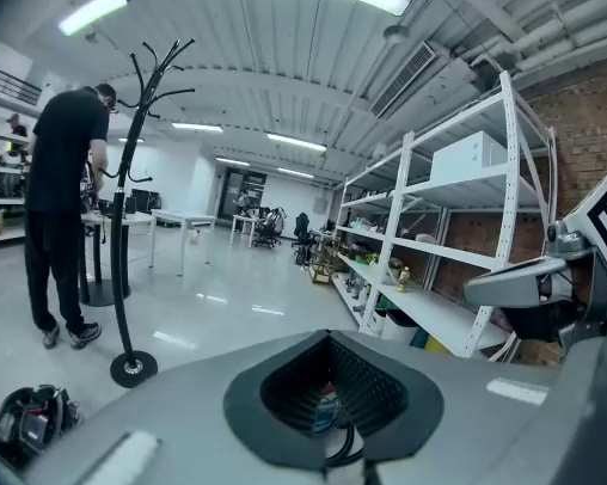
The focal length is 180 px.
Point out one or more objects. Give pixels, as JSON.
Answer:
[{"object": "vacuum cleaner", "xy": [325, 406]}]

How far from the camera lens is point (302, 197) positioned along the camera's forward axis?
574.5cm

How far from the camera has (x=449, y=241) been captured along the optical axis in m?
1.380

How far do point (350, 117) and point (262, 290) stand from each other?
3.124m

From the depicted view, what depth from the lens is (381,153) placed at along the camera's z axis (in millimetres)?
2100

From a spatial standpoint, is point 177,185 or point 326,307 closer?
point 326,307

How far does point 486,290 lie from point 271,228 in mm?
5225

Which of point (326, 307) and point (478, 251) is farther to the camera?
point (326, 307)

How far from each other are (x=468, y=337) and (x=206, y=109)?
4964 millimetres

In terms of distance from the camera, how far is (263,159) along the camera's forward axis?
5575mm

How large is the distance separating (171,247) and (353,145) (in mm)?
4331

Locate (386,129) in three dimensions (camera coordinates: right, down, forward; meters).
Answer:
(1.432, -2.047, 2.705)

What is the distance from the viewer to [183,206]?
499.0 cm

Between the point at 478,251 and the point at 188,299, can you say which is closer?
the point at 478,251

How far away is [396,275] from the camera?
1.856 meters

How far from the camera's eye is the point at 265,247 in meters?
5.184

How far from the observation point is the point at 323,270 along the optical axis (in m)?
3.241

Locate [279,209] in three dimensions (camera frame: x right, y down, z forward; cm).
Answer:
(-72.2, -95.9, 524.7)
